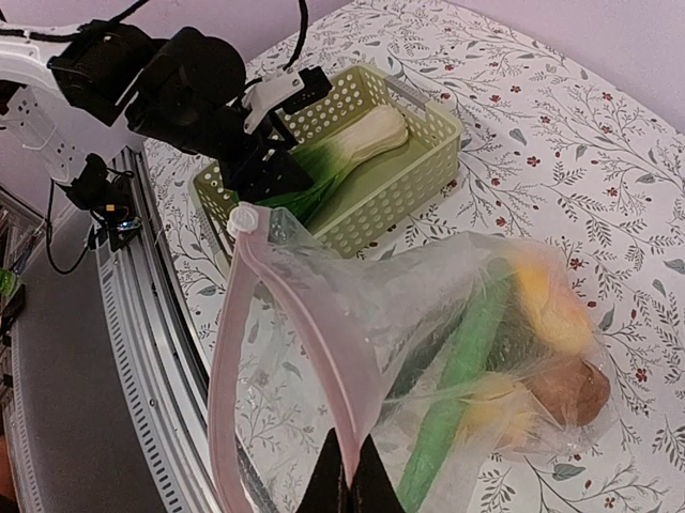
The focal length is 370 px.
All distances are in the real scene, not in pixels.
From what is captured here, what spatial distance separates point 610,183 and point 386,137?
11.26 inches

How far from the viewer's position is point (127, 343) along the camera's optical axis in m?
0.47

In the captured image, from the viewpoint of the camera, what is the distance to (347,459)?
75 millimetres

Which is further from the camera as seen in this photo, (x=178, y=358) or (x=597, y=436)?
(x=178, y=358)

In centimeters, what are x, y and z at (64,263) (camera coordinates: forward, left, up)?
(62.2, 59.7, -1.9)

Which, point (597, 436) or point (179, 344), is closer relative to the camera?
point (597, 436)

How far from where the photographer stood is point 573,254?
1.106ft

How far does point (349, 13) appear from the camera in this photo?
0.70 m

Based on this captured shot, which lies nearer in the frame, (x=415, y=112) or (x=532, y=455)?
(x=532, y=455)

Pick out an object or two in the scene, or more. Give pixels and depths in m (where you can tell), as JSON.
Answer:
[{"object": "zip-top bag", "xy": [428, 299]}, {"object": "cucumber", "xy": [460, 363], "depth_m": 0.259}]

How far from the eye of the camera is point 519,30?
1.711 ft

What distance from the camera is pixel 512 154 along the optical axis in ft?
1.36

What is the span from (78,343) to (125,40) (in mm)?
514

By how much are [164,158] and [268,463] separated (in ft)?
1.92

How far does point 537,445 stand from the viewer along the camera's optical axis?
10.05 inches

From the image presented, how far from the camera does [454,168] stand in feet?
1.30

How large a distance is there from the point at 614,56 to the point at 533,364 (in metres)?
0.48

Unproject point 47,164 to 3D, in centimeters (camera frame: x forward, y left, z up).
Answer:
(42.5, 46.1, 14.1)
